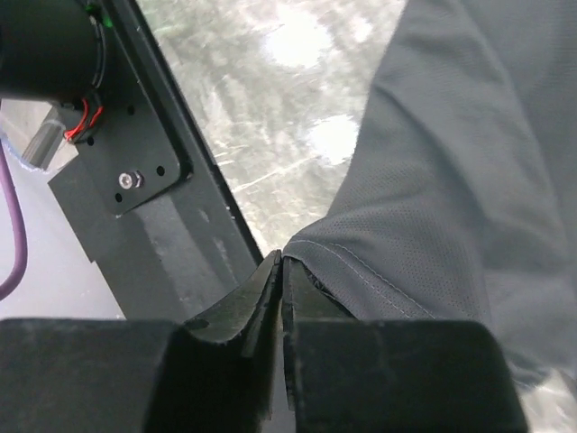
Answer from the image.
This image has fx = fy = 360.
Query: How far does the grey cloth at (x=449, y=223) sit to either side of the jaws?
A. left by 7.6 centimetres B. right by 7.6 centimetres
Result: B.
Query: tcp to the grey cloth along the approach axis, how far
Result: 2.1 centimetres
